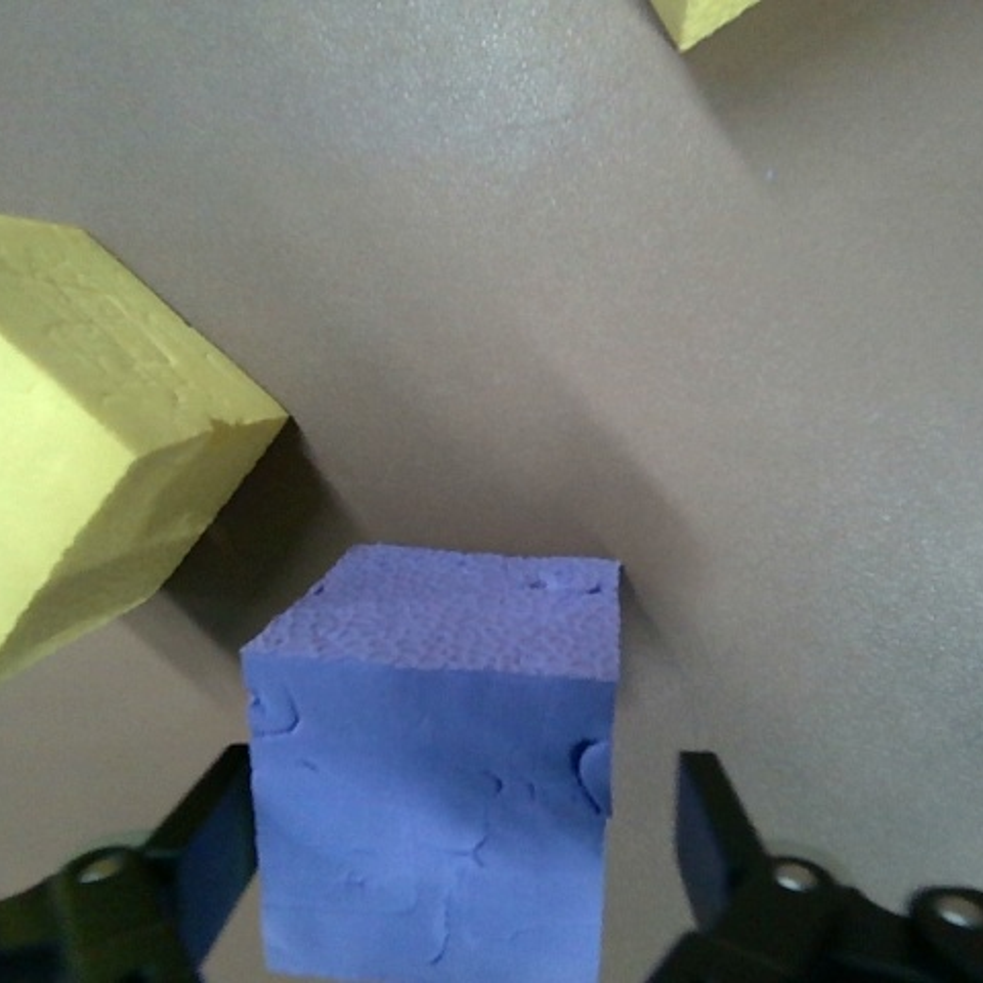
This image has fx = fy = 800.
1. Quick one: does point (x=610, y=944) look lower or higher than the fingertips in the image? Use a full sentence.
In the image, point (x=610, y=944) appears lower than the fingertips.
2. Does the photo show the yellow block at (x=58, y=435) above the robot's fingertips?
Yes.
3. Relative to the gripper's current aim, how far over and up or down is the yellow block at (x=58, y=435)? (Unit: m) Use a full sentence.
The end effector points straight at the yellow block at (x=58, y=435) after shifting 0.061m to the left and 0.076m up.
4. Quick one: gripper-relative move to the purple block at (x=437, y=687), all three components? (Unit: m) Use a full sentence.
Relative to the jaws and in their own frame, the purple block at (x=437, y=687) is 0.003m to the left, 0.038m up and 0.040m back.
